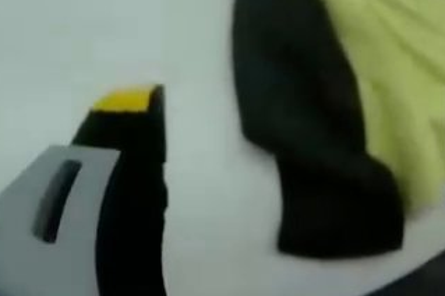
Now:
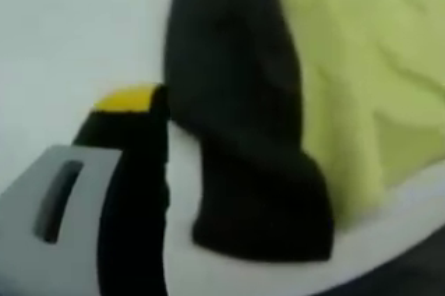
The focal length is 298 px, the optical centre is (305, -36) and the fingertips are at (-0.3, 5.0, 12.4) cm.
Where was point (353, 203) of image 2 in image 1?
[418, 195]
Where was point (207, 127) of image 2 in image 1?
[278, 143]
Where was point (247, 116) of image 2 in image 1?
[318, 130]
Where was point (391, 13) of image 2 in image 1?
[428, 28]
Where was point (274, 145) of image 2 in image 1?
[342, 155]
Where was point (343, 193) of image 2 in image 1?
[409, 189]
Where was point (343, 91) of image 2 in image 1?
[399, 102]
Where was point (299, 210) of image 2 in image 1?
[371, 210]
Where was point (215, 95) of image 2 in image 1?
[286, 113]
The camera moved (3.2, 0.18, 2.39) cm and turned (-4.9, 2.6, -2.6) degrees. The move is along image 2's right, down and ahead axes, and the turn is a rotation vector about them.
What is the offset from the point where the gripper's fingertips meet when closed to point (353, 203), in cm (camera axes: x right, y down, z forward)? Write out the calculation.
Same point in image 1: (418, 195)
Lens distortion: too large to triangulate
Depth by eye ≈ 13.3 cm
Right of the camera ≈ 2.9 cm
Down from the camera ≈ 14.2 cm
Offset = (right, down, depth) − fingertips = (2.9, 14.2, 13.3) − (-0.3, 5.0, 12.4) = (3.2, 9.2, 0.9) cm
If I closed now, would that point be between the fingertips? no
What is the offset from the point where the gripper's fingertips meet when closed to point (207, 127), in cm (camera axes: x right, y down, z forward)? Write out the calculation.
Same point in image 1: (278, 143)
Lens distortion: too large to triangulate
Depth by eye ≈ 16.4 cm
Right of the camera ≈ -6.4 cm
Down from the camera ≈ 10.6 cm
Offset = (right, down, depth) − fingertips = (-6.4, 10.6, 16.4) − (-0.3, 5.0, 12.4) = (-6.1, 5.6, 4.0) cm
If I closed now, would that point be between the fingertips? no
